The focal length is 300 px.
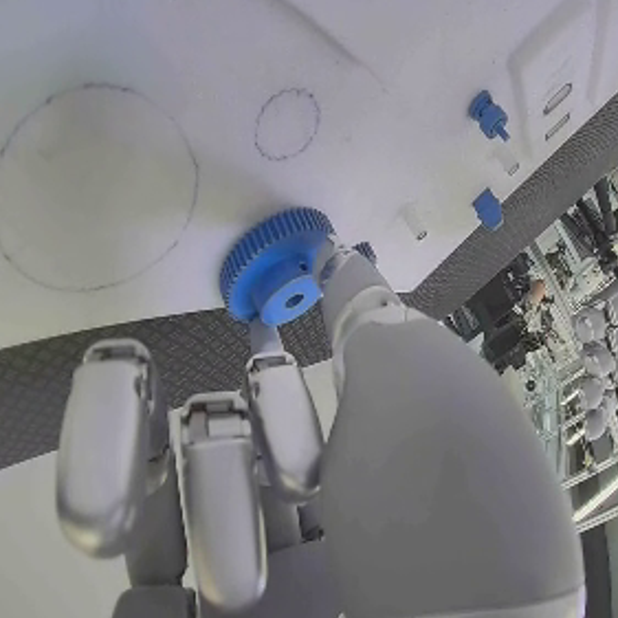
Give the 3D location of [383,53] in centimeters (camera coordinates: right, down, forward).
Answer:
(2.3, -7.1, 8.8)

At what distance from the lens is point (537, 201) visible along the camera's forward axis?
0.326m

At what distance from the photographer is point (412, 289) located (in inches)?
13.35

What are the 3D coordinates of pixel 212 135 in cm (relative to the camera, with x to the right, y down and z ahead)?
(-3.1, -4.3, 8.7)

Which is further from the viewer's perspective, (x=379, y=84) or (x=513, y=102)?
(x=513, y=102)

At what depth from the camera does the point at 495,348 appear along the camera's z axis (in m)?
1.807

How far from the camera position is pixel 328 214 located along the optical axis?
0.148 metres

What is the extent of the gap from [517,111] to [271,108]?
153mm

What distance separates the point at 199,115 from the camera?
0.079m

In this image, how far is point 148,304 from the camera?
12.8 cm

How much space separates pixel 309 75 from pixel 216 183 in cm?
4.2

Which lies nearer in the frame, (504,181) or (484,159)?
(484,159)

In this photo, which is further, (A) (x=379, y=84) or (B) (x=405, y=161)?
(B) (x=405, y=161)

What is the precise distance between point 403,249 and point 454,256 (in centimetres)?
13.5

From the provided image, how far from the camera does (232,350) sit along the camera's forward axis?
22.5 cm

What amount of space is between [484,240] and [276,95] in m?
0.353

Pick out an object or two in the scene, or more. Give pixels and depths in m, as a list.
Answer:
- gear (280,265): 0.137 m

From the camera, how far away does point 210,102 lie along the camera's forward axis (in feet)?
0.256
